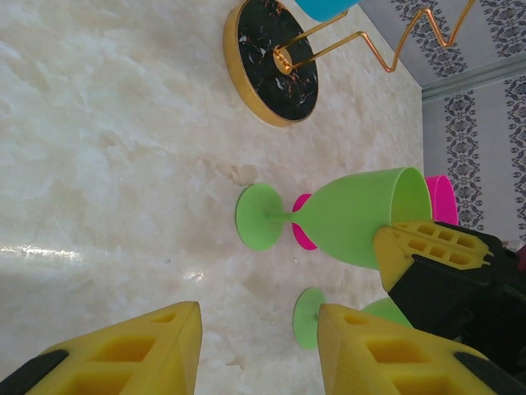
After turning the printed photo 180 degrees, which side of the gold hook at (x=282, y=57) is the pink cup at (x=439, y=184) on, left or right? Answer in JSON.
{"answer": "left"}
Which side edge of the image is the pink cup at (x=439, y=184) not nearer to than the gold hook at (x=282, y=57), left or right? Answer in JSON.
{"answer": "left"}
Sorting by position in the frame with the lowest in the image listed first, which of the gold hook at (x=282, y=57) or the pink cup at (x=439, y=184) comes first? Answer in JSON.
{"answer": "the pink cup"}
